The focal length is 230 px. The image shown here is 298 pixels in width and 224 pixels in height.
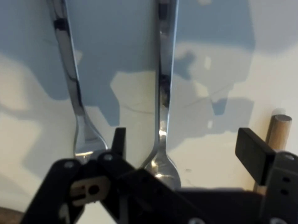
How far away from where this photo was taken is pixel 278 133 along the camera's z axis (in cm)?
19.6

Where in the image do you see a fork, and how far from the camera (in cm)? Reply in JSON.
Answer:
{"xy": [71, 84], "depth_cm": 15.3}

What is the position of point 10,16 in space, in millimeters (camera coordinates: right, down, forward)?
(-82, -56, 131)

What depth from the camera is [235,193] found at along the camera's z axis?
0.10 m

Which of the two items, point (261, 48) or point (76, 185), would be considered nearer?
point (76, 185)

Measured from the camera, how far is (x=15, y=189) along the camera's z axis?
0.613 ft

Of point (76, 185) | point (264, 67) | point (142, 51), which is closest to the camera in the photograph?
point (76, 185)

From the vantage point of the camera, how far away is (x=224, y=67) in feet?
0.56

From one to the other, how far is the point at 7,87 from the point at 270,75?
191mm

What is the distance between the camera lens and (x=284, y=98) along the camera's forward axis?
0.629ft

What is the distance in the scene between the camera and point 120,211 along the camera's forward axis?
0.10 meters

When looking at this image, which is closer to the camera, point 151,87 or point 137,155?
point 151,87

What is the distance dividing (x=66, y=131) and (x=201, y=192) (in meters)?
0.11

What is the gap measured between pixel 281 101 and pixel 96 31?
156 millimetres

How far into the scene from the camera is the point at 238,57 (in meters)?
0.17

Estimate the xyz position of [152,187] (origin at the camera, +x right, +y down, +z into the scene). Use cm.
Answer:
(0.1, 2.9, 8.9)

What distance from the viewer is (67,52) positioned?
14.4cm

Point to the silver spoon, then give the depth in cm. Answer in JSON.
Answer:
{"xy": [166, 62], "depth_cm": 16.0}
